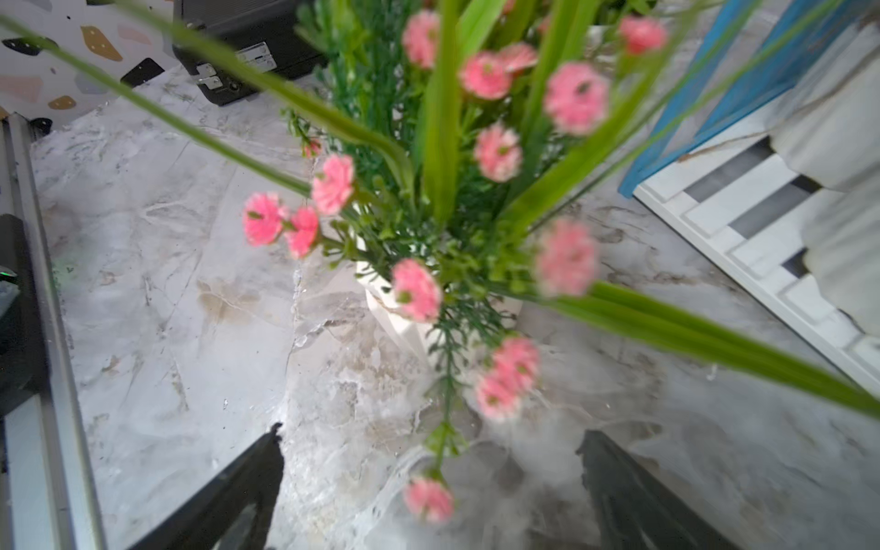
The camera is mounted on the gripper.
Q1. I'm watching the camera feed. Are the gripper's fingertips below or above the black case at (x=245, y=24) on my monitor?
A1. Below.

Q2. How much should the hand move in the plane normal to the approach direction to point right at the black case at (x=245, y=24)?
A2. Left: 18.6 centimeters, up: 15.6 centimeters.

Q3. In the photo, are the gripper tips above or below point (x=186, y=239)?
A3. Below.

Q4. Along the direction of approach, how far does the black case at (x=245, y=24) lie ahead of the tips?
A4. 30.5 centimeters.

